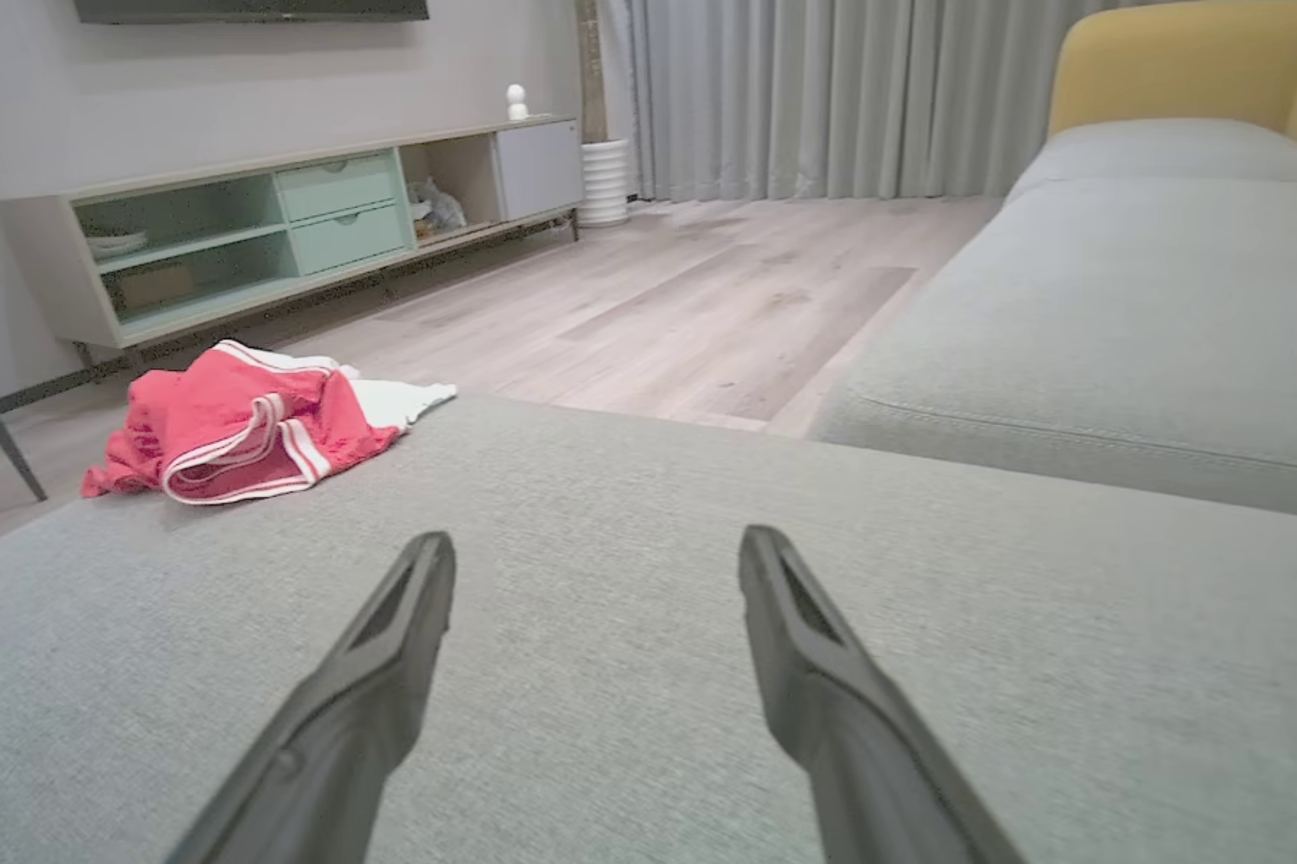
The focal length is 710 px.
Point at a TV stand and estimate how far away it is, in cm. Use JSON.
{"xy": [249, 233], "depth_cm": 196.0}
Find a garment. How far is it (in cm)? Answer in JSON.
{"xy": [243, 428], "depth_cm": 43.1}
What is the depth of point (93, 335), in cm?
176.3
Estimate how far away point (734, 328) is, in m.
1.82
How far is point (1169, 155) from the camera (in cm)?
140.4
